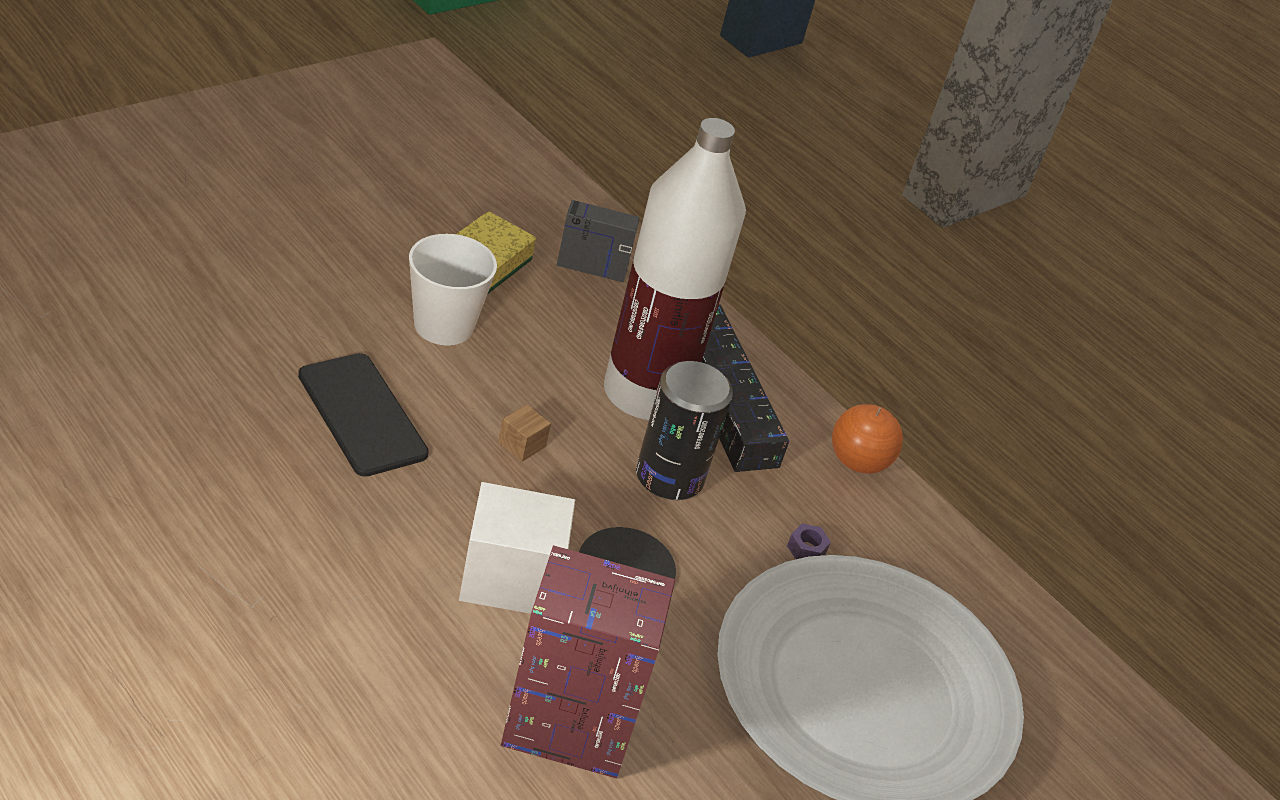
Which of these two is further from the camera: the box at [586, 661], the cup at [451, 268]?
Answer:
The cup
Before the grasp: does the box at [586, 661] fit within a 0.2 metres grip aperture? Reply YES or NO.
Answer:
YES
the depth at the can at [683, 430]?
Answer:
1.37 metres
